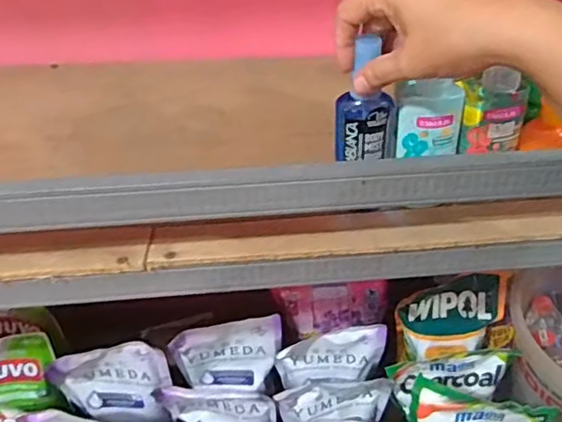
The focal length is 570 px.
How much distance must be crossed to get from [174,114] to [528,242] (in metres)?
0.355

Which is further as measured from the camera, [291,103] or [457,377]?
[457,377]

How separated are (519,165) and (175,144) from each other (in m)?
0.322

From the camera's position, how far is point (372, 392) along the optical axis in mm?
665

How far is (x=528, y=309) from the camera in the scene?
2.447 ft

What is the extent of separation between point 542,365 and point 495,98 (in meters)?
0.363

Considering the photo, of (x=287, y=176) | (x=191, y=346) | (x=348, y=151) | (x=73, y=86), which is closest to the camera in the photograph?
(x=287, y=176)

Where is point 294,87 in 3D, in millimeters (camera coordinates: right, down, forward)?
(17, -126, 590)

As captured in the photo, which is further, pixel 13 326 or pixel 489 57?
pixel 13 326

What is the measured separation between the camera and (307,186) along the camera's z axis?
386mm

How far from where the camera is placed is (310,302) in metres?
0.736

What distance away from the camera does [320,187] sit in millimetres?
387

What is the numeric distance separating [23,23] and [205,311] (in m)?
0.477

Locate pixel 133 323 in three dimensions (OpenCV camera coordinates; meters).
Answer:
(-0.225, 0.178, 0.941)

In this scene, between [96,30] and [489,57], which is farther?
[96,30]

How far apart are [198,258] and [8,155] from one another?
0.725ft

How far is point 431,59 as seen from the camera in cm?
32.3

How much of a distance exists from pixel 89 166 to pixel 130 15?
0.690ft

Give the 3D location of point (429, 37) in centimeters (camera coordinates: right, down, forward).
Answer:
(8.6, -9.9, 31.8)

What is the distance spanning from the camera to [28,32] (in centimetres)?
66.1

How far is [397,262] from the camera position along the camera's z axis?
1.459ft

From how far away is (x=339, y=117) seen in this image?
0.421 metres

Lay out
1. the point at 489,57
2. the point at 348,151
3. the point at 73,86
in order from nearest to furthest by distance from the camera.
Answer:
the point at 489,57 < the point at 348,151 < the point at 73,86
